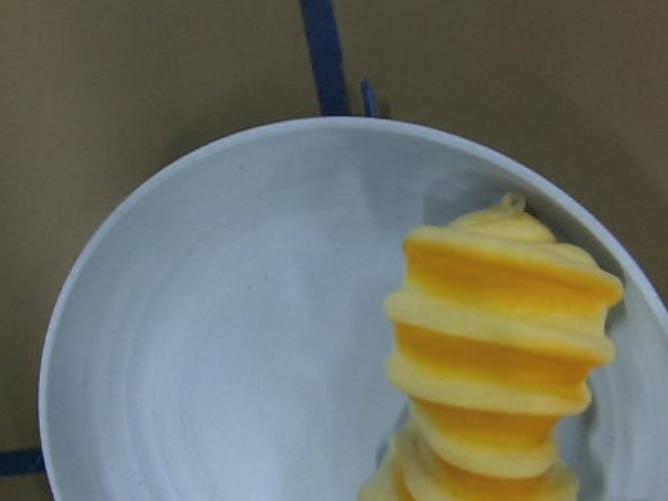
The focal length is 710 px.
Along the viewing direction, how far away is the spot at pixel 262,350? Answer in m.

0.236 m

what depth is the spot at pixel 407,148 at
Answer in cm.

19.4 cm

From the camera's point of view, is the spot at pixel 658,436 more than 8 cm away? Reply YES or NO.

YES

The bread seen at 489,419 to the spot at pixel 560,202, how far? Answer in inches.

2.3 in

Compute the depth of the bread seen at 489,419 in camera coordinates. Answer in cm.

17.9 cm

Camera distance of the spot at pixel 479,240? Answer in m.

0.180 m

